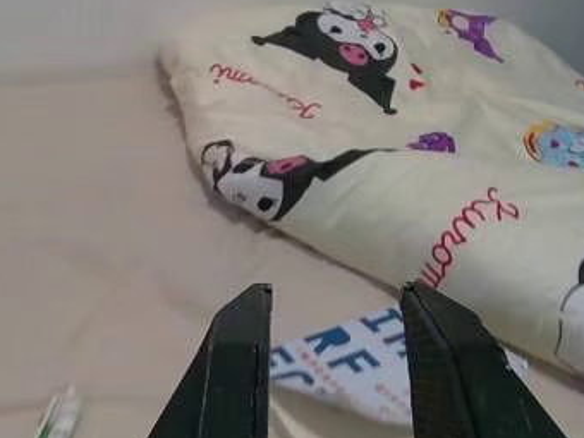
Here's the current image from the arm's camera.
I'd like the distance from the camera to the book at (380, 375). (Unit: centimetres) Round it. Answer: 58 centimeters.
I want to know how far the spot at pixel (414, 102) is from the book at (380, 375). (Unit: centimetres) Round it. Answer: 47 centimeters.
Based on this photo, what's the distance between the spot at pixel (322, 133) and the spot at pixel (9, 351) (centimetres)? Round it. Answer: 43 centimeters.
